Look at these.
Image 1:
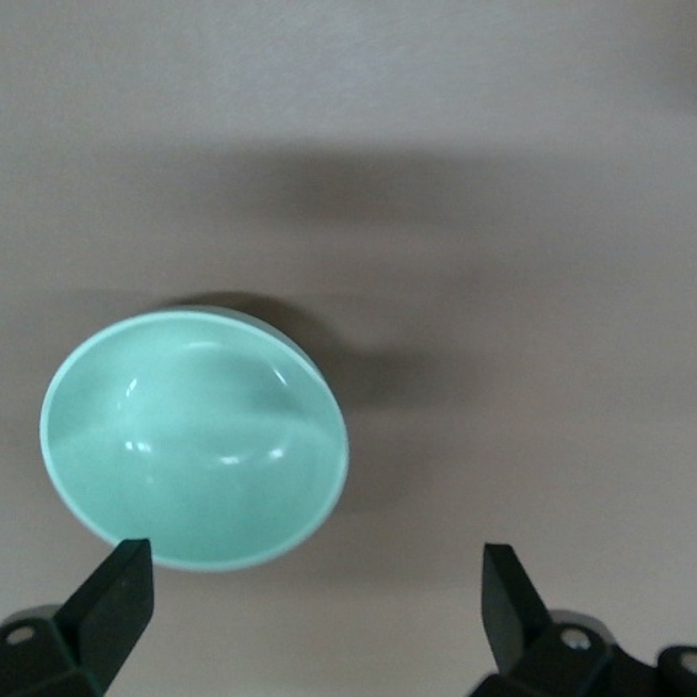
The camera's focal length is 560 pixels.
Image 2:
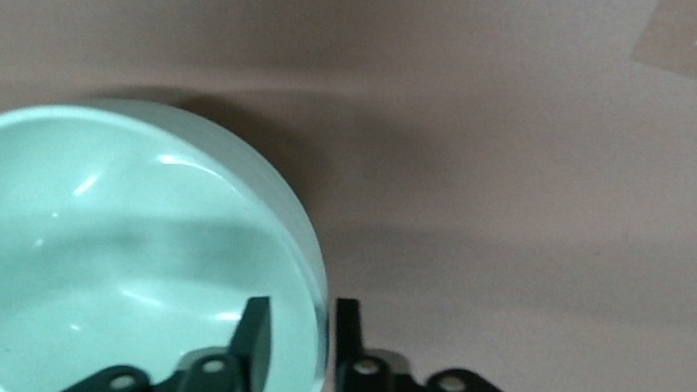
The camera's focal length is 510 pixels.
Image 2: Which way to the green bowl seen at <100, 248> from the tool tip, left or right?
left
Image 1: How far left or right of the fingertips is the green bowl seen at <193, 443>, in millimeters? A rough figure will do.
75mm left
